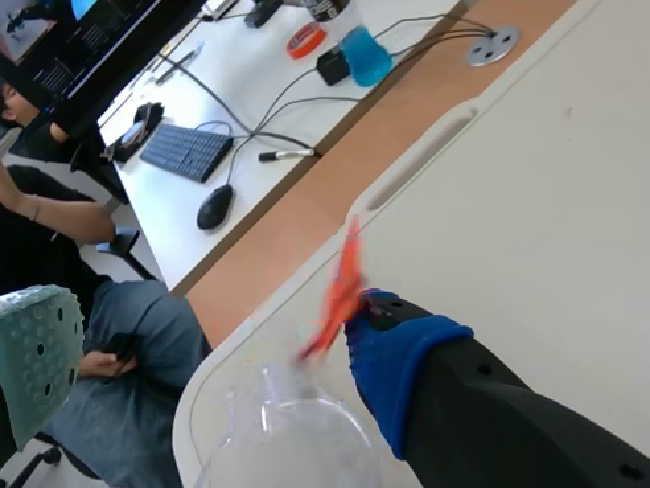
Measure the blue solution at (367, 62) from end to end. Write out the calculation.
Physical span ~ 8.8 cm
Opposite edges: (345, 38), (382, 78)
Span in the image = sqrt((382 - 345)**2 + (78 - 38)**2) = 54 px
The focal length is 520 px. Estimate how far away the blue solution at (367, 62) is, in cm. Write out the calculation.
Distance from the camera = focal length * physical span / span in the image = 520 * 8.8 / 54 = 84.7 cm
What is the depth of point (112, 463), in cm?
112.3
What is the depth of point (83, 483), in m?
1.935
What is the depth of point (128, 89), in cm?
181.6
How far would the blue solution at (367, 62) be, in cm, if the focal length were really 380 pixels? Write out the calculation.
Distance from the camera = focal length * physical span / span in the image = 380 * 8.8 / 54 = 61.9 cm
